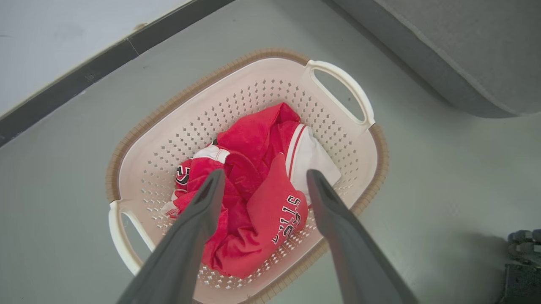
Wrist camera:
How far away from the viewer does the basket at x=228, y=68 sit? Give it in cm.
25.3 centimeters
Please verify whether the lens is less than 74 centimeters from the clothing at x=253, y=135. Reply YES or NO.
YES
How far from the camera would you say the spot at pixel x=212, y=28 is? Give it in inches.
18.0 inches
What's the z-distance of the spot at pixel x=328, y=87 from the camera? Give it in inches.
17.3 inches
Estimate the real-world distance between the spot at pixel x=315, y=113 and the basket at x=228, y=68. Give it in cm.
14.1 centimeters
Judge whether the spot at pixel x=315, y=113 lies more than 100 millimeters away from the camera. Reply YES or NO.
YES
